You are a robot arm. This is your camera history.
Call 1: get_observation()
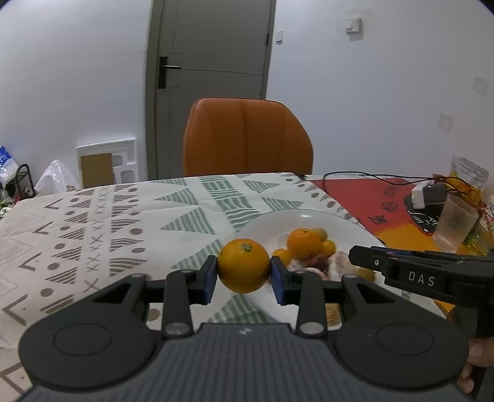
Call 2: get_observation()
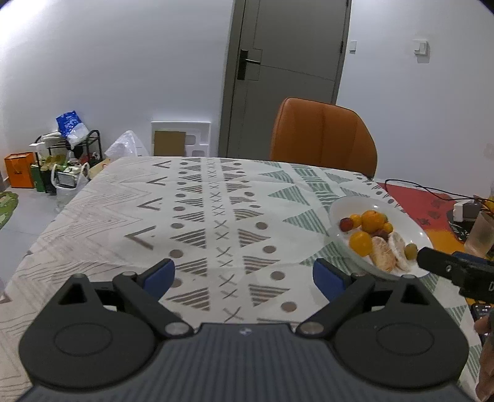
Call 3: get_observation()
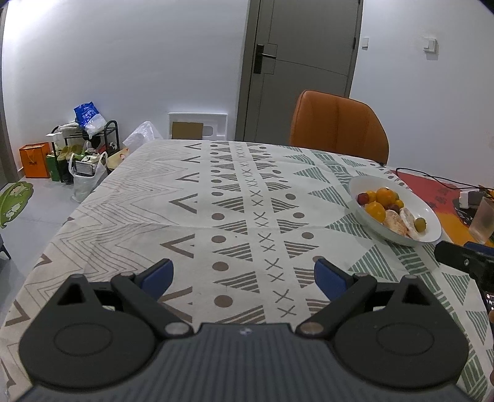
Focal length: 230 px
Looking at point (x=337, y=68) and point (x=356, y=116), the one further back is point (x=337, y=68).
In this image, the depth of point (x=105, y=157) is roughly 144.6 centimetres.
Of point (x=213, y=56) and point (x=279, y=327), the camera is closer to point (x=279, y=327).
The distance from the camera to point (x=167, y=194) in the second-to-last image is 39.4 centimetres.
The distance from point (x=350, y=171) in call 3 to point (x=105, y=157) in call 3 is 161.2 centimetres.
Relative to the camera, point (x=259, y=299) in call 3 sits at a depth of 22.5 centimetres.
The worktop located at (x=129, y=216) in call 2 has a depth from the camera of 32.7 centimetres.
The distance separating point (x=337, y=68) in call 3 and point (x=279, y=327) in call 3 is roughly 196.5 centimetres.
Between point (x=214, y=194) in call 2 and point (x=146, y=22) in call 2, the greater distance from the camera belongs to point (x=146, y=22) in call 2.
